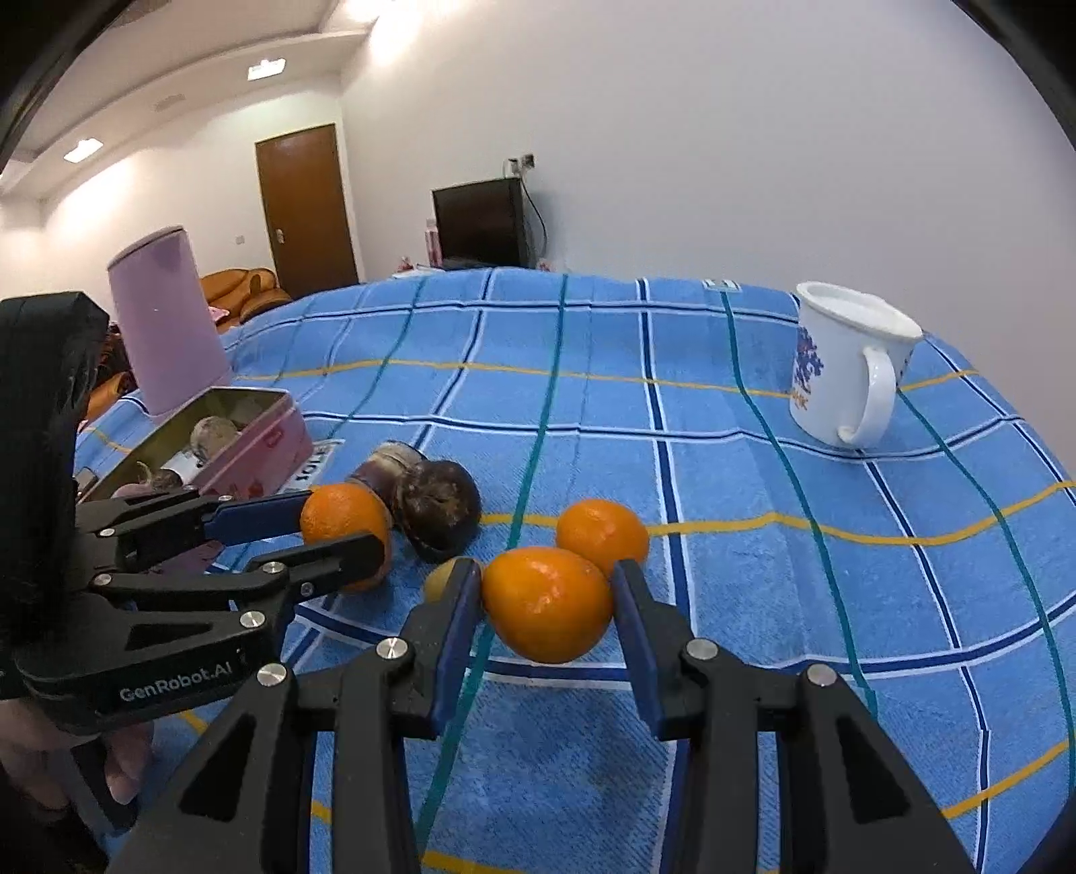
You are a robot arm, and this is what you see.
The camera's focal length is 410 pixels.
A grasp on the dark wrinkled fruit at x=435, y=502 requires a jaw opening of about 3.9 centimetres.
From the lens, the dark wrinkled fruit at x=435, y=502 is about 17.3 centimetres away.
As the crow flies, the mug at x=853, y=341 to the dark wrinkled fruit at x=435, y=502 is 24.9 centimetres.
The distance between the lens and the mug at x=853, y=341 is 18.7 centimetres.
